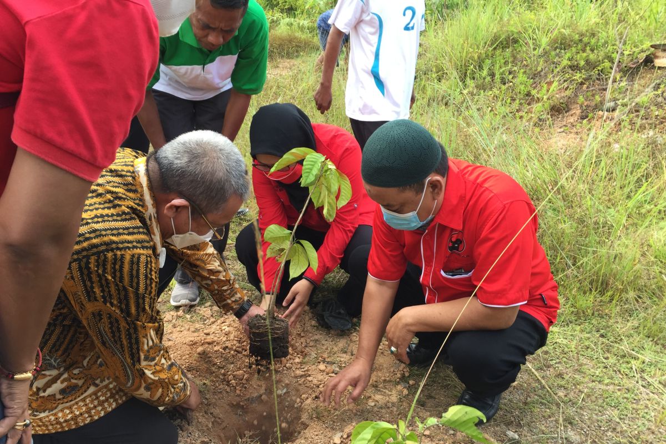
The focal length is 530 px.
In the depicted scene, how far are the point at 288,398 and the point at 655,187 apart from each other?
2.43 metres

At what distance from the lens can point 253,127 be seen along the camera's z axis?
2.72 m

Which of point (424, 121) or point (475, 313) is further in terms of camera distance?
point (424, 121)

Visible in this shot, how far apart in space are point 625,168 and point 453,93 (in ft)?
5.51

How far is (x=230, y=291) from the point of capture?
2.41 meters

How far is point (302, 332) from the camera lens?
288cm

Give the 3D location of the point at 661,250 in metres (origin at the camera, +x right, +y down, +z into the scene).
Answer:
(1.80, 0.16, 2.92)

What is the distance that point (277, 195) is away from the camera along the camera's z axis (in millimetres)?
2930

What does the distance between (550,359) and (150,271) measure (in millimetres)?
1949

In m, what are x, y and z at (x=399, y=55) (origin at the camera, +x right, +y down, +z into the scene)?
(0.40, -0.99, 3.18)

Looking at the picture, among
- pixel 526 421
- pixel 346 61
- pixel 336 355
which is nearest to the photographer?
pixel 526 421

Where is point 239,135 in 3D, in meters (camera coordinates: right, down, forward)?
(-0.84, -0.78, 4.79)

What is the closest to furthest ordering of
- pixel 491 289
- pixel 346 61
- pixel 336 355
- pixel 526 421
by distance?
pixel 491 289, pixel 526 421, pixel 336 355, pixel 346 61

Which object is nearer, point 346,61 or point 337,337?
point 337,337

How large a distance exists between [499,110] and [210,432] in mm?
3266

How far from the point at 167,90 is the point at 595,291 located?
8.84 ft

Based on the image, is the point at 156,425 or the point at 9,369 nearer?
the point at 9,369

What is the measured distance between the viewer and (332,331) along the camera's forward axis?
290 centimetres

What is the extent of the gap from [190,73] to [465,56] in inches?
122

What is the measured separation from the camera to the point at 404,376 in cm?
256

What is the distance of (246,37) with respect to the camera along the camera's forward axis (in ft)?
9.63

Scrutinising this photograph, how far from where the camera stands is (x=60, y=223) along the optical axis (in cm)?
102

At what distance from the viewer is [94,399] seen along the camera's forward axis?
6.22ft
